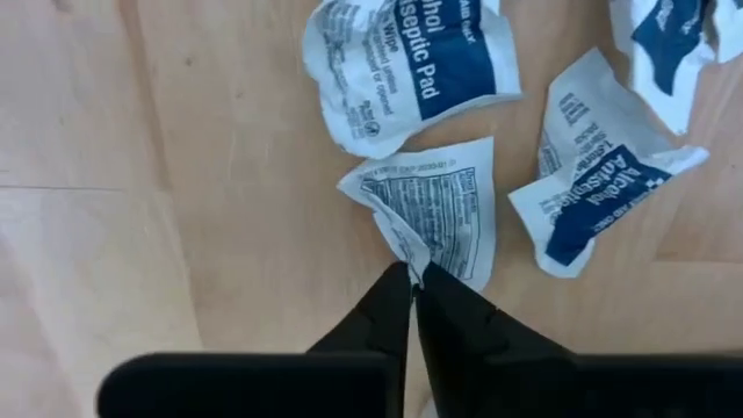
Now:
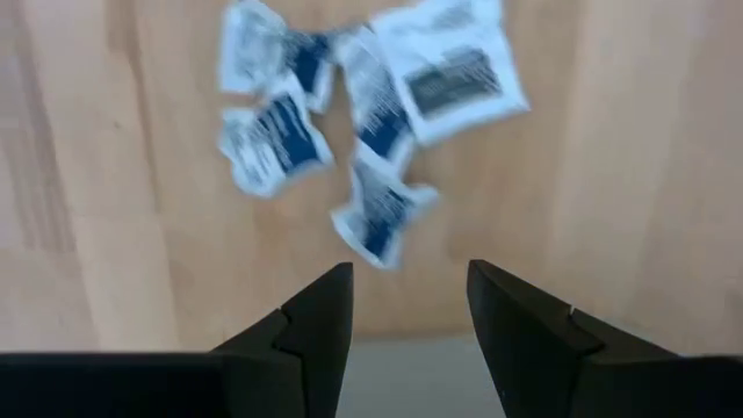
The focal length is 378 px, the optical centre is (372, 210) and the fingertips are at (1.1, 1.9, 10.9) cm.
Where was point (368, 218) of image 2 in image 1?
[570, 204]
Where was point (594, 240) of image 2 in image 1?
out of view
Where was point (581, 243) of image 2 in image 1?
out of view
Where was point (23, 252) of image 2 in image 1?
out of view
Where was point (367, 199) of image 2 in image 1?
[578, 169]
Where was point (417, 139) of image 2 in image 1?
[718, 59]
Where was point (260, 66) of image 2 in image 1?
out of view
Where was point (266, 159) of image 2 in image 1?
[391, 83]
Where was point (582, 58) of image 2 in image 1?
out of view
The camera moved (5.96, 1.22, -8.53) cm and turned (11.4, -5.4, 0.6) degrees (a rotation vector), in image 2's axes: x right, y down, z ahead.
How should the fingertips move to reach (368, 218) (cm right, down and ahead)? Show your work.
Match in image 1: (570, 204)
Lens distortion: small
With the camera's turn undone = (570, 204) rotated by (-11.4, 5.4, -0.6) degrees = (622, 279)
Disparity in x = 622 - 368 = 254 px
Pixels from centre = 622 - 372 = 250 px
Depth = (focal length × move right - pixels from centre × move ahead) / disparity = (378 × 5.96 - 250 × (-8.53)) / 254 = (2252.88 - (-2132.5)) / 254 = 4385.38 / 254 = 17.3 cm
Right of the camera = (x - centre x) × depth / focal length = (368 - 372) × 17.3 / 378 = -0.2 cm
Down from the camera = (y - centre y) × depth / focal length = (218 - 210) × 17.3 / 378 = 0.4 cm
Offset = (right, down, depth) - fingertips = (-0.2, 0.4, 17.3) - (1.1, 1.9, 10.9) = (-1.3, -1.5, 6.4) cm
Between the fingers? no
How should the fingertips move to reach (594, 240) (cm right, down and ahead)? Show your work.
Match in image 1: out of view, so can't triangulate
Depth ≈ 17.8 cm
Right of the camera = (x - centre x) × depth / focal length = (594 - 372) × 17.8 / 378 = 10.5 cm
Down from the camera = (y - centre y) × depth / focal length = (240 - 210) × 17.8 / 378 = 1.4 cm
Offset = (right, down, depth) - fingertips = (10.5, 1.4, 17.8) - (1.1, 1.9, 10.9) = (9.4, -0.5, 6.9) cm
Between the fingers? no
